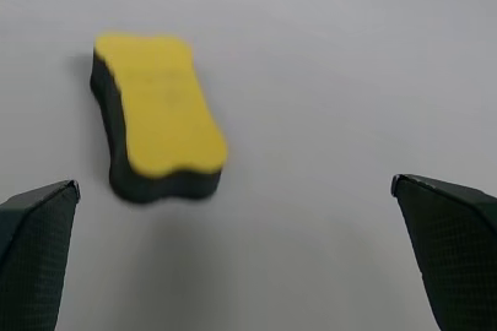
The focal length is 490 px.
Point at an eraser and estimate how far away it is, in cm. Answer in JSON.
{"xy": [168, 147], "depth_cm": 14.9}
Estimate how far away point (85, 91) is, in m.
0.186
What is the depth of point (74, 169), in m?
0.162
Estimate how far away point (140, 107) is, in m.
0.159
